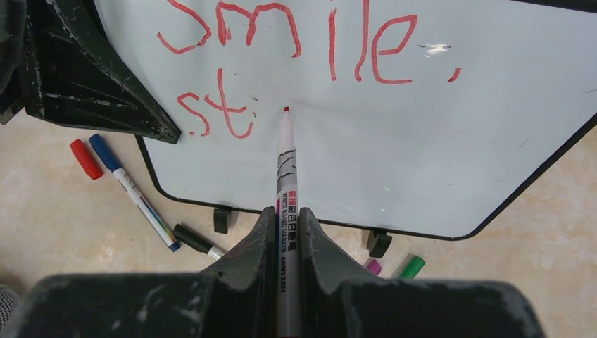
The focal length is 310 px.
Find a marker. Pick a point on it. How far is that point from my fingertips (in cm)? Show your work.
Where the fingertips would meet: pixel (290, 213), depth ≈ 14.9 cm
Marker: pixel (100, 147), depth ≈ 30.1 cm
Ahead = object depth - fingertip depth = 30.1 - 14.9 = 15.2 cm
Right of the fingertips ≈ -19.5 cm
Down from the fingertips ≈ -4.4 cm
Straight-line distance = sqrt(ahead^2 + right^2 + down^2) = sqrt(15.2^2 + (-19.5)^2 + (-4.4)^2) = 25.1 cm
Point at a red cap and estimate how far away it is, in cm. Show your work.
Location: (84, 156)
Edges: (73, 141), (98, 177)
Size in pixels = sqrt((98 - 73)^2 + (177 - 141)^2) = 44 px
Physical size ≈ 4.3 cm
Depth = focal length * physical size / size in pixels = 310 * 4.3 / 44 = 30.3 cm
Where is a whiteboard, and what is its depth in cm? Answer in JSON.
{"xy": [431, 127], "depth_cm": 19.8}
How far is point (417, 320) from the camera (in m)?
0.032
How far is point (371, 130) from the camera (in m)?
0.207
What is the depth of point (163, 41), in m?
0.171
